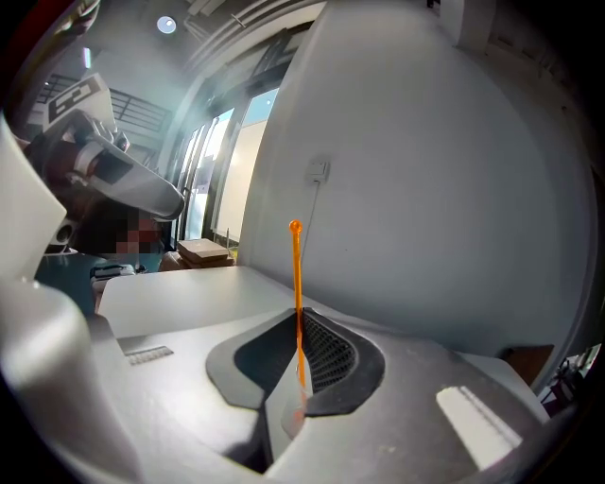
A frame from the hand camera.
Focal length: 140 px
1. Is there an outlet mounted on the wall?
Yes, there is a white outlet on the wall with a cord hanging from it.
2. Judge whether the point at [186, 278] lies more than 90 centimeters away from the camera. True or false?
False
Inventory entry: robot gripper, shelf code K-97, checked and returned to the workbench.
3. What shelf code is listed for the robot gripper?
K-97
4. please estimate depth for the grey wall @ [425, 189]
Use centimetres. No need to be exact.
39 centimeters
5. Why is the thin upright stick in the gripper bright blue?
The stick is actually orange, not blue.
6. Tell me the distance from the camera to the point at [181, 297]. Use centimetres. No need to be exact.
32 centimeters
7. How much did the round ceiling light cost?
Can't tell from the photo.
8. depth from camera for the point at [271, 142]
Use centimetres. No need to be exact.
66 centimeters
